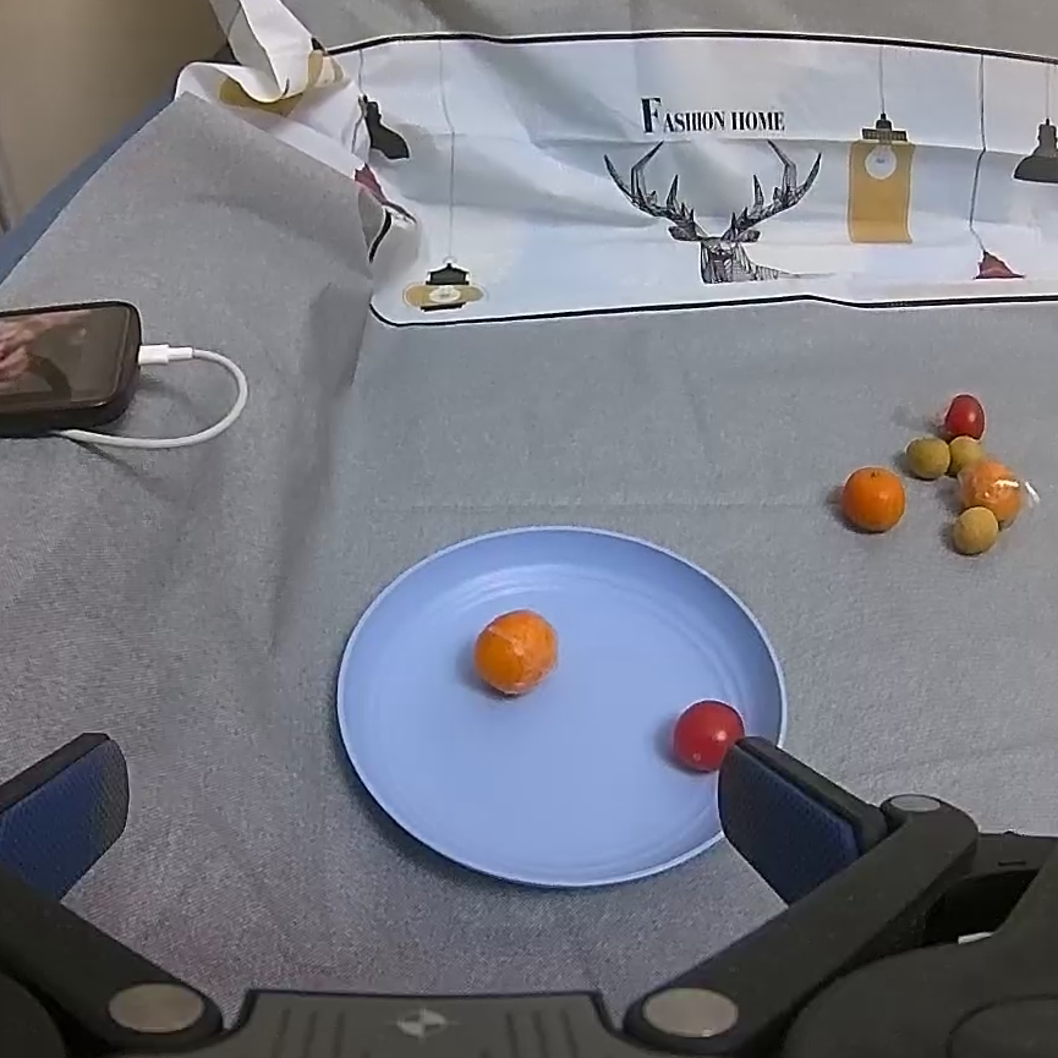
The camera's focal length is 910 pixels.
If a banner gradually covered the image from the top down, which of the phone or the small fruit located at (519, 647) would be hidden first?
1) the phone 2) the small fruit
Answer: 1) the phone
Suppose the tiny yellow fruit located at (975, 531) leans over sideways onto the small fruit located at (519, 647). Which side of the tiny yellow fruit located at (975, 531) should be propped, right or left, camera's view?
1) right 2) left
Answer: 2) left
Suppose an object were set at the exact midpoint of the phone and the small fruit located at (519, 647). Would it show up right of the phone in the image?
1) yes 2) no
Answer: 1) yes
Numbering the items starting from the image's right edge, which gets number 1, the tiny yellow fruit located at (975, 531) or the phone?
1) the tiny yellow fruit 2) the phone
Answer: 1) the tiny yellow fruit
